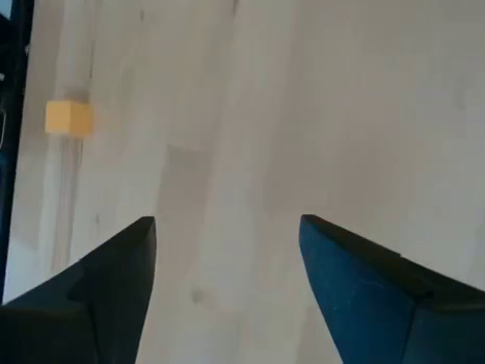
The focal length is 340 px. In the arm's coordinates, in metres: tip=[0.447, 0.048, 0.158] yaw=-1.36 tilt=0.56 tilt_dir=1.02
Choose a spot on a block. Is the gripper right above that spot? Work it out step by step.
Block: pixel (69, 117)
Going straight down, the gripper lands at: (304, 204)
Offset right in the image ≈ -0.206 m
Offset up in the image ≈ 0.077 m
Image right, in the arm's axes = (cos(yaw), sin(yaw)) = (cos(-1.36), sin(-1.36)) = (0.209, -0.978)
Image up, in the arm's axes = (-sin(yaw), cos(yaw)) = (0.978, 0.209)
Move = offset right · image right + offset up · image up = -0.206 · (0.209, -0.978) + 0.077 · (0.978, 0.209) = (0.032, 0.218) m
New position = tip + move = (0.447, 0.048) + (0.032, 0.218) = (0.479, 0.266) m
Distance to move = √(0.032² + 0.218²) = 0.220 m
Lined up (within 0.02 m)? 0.220 ≥ 0.02, so no
